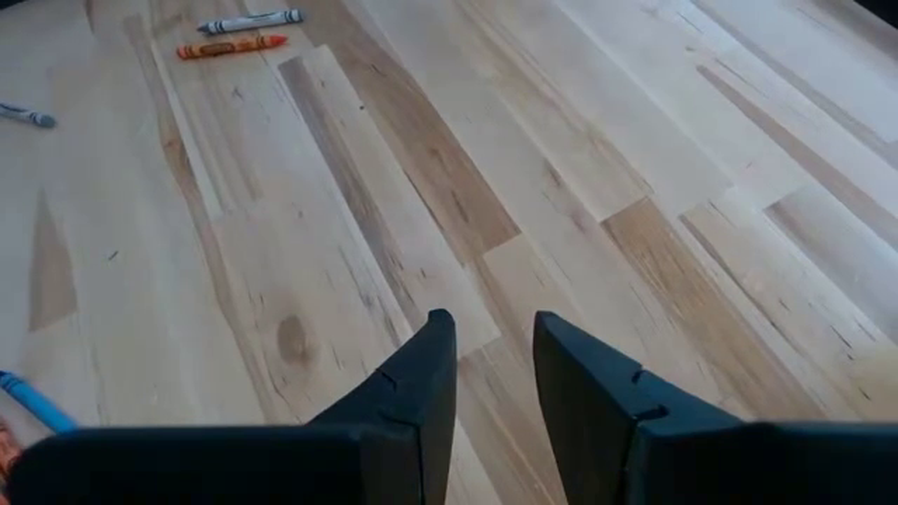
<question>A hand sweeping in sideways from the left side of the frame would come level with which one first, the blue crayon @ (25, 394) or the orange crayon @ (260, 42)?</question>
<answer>The blue crayon</answer>
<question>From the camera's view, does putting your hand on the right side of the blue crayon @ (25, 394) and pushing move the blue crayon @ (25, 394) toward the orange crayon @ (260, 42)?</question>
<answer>No</answer>
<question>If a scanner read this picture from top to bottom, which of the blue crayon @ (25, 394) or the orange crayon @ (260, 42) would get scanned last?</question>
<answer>The blue crayon</answer>
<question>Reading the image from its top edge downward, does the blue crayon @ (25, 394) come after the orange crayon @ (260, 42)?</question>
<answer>Yes</answer>
